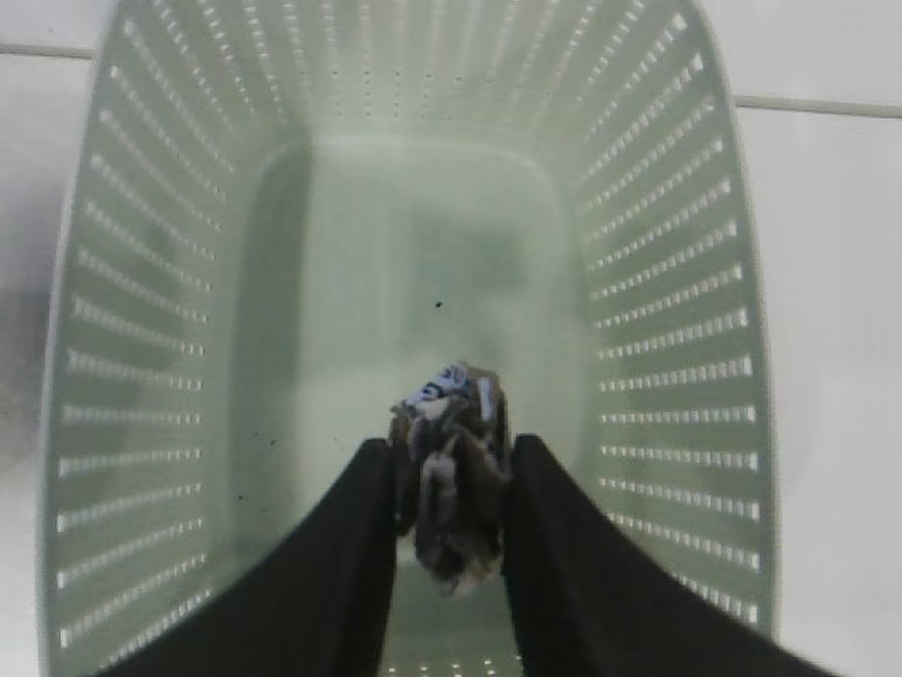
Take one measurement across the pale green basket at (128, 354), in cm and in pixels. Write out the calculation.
Actual size ≈ 15.8 cm
Edges: (50, 338), (763, 338)
Size in pixels = 763 − 50 = 713 px
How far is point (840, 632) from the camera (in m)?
0.243
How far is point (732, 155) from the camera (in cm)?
17.2
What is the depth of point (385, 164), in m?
0.254
